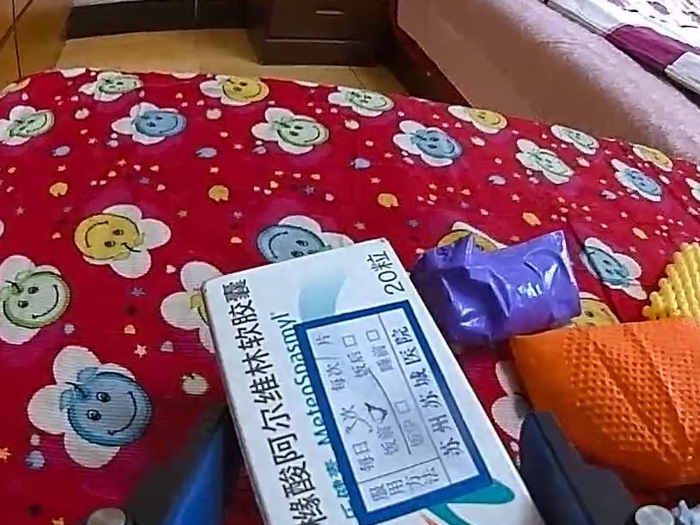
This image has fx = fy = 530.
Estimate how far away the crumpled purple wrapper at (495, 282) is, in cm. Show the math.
True size ≈ 3.3 cm
Edge pixels: (485, 249), (513, 337)
Size in the image = √((513 - 485)² + (337 - 249)²) = 92 px
Depth = focal length × true size / size in the image = 530 × 3.3 / 92 = 19.0 cm
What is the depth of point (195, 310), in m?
0.170
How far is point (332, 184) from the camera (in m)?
0.236
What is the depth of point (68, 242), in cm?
17.7
